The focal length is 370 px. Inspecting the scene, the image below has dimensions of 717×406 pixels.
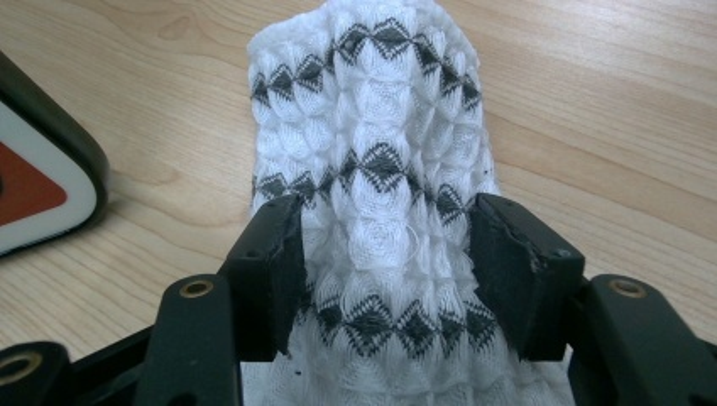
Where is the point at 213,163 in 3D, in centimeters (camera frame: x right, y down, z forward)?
(-5.3, -1.5, 13.7)

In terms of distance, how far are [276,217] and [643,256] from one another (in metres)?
0.107

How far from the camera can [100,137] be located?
147 millimetres

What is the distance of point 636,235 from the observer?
110 mm

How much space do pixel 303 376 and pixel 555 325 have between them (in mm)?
51

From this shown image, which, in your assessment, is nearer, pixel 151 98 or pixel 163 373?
pixel 163 373

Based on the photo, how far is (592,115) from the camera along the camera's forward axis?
0.124 m

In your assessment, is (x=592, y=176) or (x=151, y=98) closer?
(x=592, y=176)

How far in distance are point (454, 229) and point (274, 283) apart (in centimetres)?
4.3

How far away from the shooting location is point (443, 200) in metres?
0.088

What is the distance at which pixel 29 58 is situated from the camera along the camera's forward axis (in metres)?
0.167

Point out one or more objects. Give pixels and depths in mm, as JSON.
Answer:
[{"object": "board", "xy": [41, 185], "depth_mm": 113}, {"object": "cloth", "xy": [372, 102], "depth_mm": 77}]

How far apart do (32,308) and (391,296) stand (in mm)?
133

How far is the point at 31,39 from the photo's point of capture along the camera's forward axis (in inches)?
6.74

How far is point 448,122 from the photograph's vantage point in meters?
0.089

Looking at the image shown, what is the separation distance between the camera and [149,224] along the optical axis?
0.432 feet

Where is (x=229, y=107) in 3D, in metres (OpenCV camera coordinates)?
(-0.050, -0.038, 0.144)
